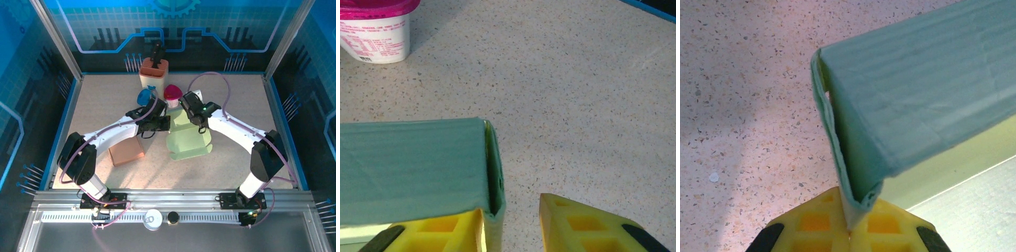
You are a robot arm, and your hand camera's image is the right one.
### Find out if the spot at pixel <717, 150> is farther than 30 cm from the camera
no

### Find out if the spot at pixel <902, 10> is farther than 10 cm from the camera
yes

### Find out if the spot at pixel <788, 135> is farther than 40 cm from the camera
no

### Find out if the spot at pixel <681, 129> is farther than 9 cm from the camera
yes

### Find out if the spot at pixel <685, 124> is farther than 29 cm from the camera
no

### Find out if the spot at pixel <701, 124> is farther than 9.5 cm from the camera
yes

